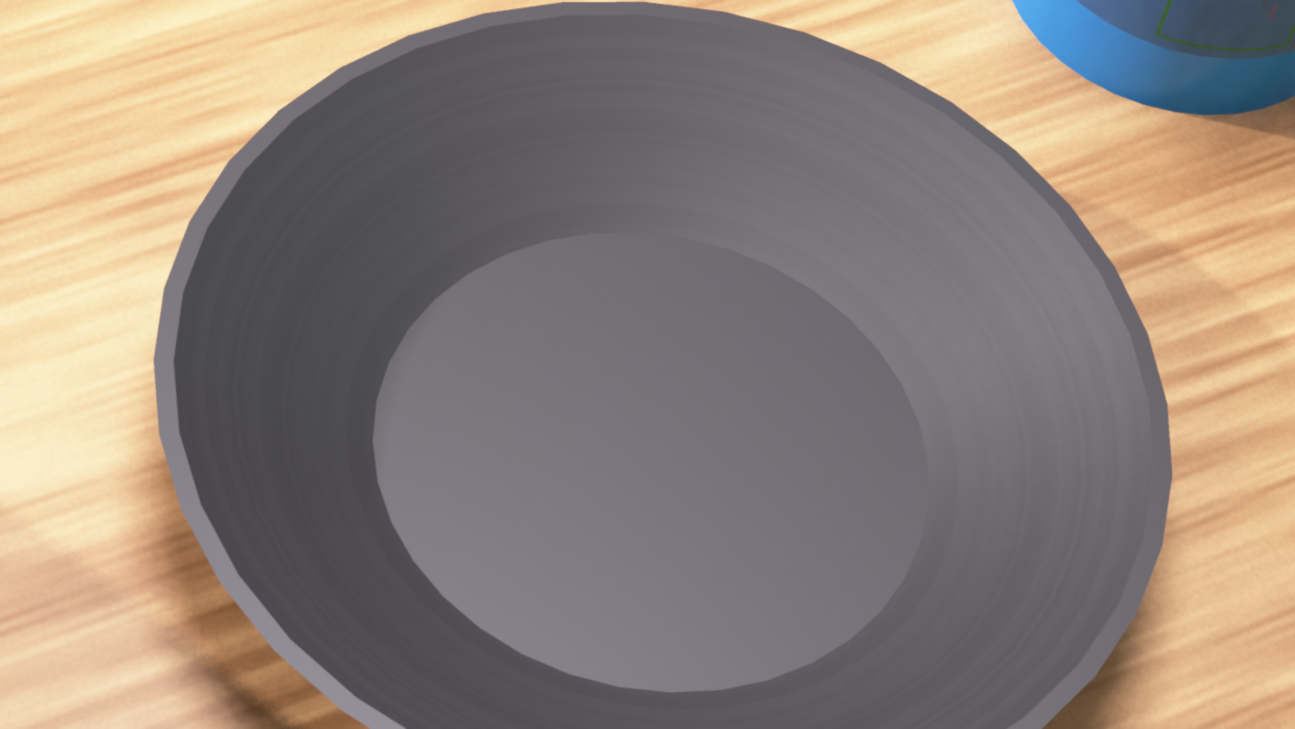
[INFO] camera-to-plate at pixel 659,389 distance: 0.569 meters
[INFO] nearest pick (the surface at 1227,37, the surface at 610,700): the surface at 610,700
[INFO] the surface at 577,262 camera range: 0.582 meters
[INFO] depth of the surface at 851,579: 0.552 meters
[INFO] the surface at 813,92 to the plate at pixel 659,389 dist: 0.060 meters
